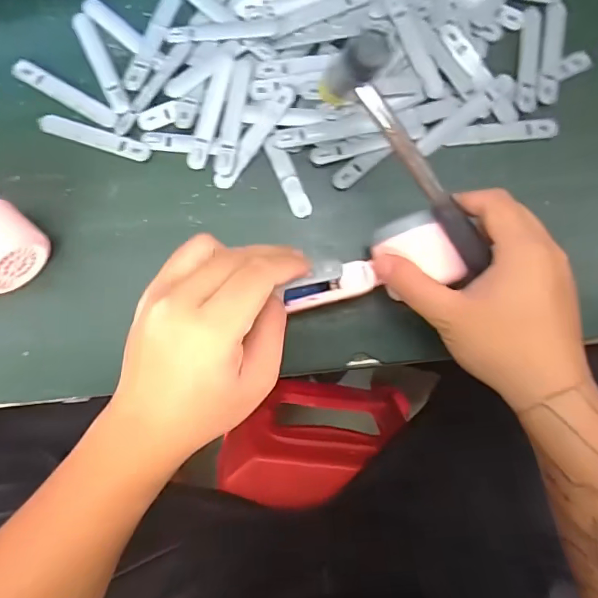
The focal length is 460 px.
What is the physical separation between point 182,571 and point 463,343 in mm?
369

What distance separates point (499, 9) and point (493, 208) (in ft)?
0.678

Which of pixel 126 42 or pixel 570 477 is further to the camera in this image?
pixel 126 42

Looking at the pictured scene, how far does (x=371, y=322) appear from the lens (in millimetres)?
360

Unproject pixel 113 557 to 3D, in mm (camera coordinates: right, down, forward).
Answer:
(-113, 157, 281)

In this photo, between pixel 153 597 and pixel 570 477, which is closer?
pixel 570 477

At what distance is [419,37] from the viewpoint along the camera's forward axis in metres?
0.360

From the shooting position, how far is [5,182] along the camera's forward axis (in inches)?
14.77

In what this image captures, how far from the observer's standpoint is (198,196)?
0.371 metres

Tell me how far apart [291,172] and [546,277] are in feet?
0.668

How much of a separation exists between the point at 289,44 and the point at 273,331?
0.818 ft

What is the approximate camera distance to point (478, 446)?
0.450 m

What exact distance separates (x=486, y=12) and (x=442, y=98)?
87mm

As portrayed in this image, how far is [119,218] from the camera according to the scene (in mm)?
371

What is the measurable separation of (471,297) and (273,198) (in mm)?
175

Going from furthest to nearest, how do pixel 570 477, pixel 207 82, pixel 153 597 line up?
1. pixel 153 597
2. pixel 207 82
3. pixel 570 477

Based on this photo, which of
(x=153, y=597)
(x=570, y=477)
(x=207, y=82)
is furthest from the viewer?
(x=153, y=597)

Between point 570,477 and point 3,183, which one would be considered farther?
point 3,183

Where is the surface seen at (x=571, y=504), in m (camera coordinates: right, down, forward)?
(0.165, 0.124, 0.275)

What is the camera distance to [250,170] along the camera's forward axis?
37.0cm

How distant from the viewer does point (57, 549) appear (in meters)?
0.256

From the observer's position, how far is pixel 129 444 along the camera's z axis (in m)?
0.256

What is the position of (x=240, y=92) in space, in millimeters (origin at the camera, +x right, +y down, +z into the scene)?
(-47, -167, 366)
